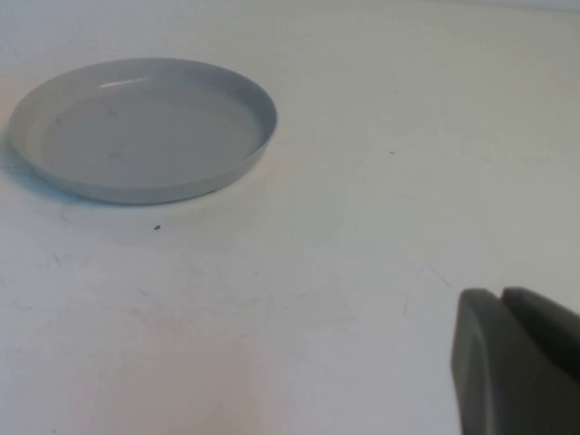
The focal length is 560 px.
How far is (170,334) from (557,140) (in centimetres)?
38.4

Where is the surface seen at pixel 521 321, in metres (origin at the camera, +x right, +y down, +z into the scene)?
(0.040, 0.018, 0.099)

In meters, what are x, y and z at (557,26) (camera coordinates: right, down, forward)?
(0.352, -0.252, 0.748)

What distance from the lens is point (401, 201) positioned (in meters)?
0.403

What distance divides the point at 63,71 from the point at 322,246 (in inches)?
12.08

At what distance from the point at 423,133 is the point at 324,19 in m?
0.266

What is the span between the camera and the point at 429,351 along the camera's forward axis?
30.0cm

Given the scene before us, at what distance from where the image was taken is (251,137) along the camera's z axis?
44.3 centimetres

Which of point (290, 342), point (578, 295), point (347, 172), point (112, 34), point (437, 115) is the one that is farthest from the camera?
point (112, 34)

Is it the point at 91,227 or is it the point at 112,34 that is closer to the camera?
the point at 91,227

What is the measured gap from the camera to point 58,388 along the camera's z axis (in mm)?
260

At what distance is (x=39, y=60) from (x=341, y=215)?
327 millimetres

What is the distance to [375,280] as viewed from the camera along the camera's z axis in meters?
0.337

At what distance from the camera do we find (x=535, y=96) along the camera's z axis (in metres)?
0.565

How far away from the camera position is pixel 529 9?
79.6cm

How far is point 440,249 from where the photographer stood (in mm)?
365

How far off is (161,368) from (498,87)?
1.498 feet

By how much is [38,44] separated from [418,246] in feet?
1.354

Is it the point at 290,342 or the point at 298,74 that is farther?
the point at 298,74

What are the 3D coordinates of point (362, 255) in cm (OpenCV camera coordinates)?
(4.6, 2.4, 35.4)

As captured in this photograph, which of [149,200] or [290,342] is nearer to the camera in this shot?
[290,342]

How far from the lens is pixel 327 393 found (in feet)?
0.895

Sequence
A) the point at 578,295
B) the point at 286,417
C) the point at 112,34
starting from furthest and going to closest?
1. the point at 112,34
2. the point at 578,295
3. the point at 286,417
